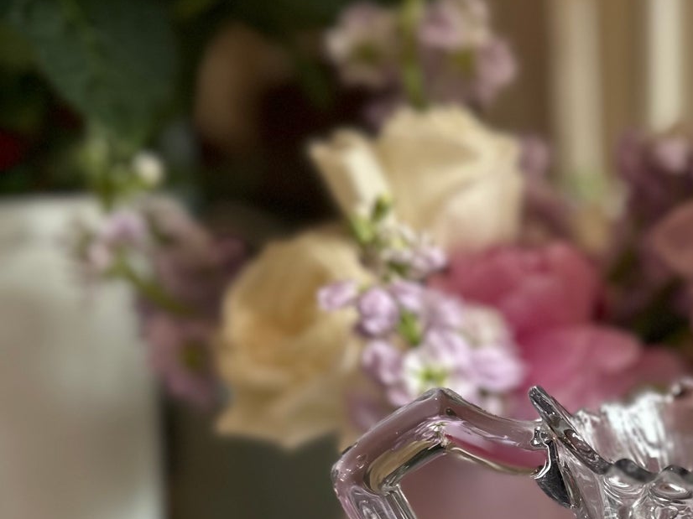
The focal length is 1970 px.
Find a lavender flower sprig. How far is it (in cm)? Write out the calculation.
Pixel: (158, 272)
Edges: (110, 158), (217, 401)
Apparent size = √((217 − 110)² + (401 − 158)²) = 266 px
True size ≈ 8.3 cm
Depth = focal length × true size ÷ apparent size = 1970 × 8.3 ÷ 266 = 61.5 cm
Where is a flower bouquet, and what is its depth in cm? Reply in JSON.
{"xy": [532, 317], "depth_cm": 56.5}
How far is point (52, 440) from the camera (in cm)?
66.6
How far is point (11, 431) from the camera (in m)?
0.654
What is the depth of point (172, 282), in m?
0.613
